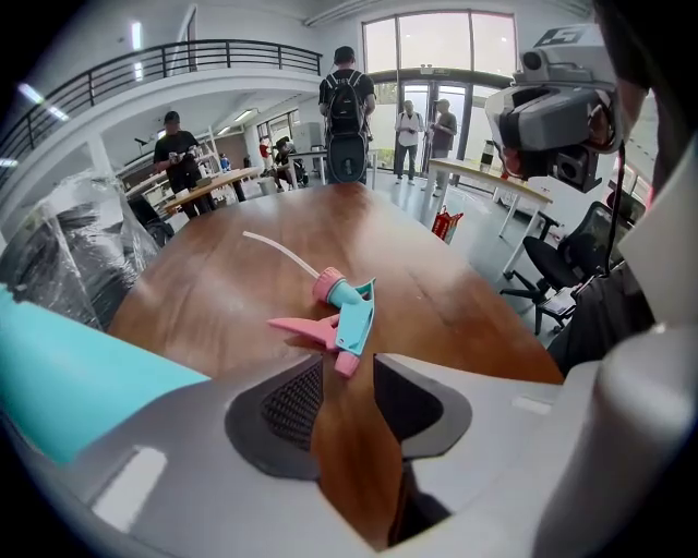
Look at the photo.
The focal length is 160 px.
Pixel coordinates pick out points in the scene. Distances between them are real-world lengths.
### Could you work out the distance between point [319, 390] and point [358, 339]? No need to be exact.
Between point [319, 390] and point [358, 339], the distance is 2 in.

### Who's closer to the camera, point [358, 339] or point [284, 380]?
In the depth comparison of point [358, 339] and point [284, 380], the closer one is point [284, 380].

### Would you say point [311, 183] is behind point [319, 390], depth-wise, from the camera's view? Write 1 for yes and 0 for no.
1

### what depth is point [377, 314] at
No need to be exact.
Looking through the camera, point [377, 314] is about 6 in away.

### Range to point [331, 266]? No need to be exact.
Point [331, 266] has a depth from the camera of 8 in.

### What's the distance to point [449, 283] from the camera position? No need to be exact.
The z-distance from the camera to point [449, 283] is 7 in.

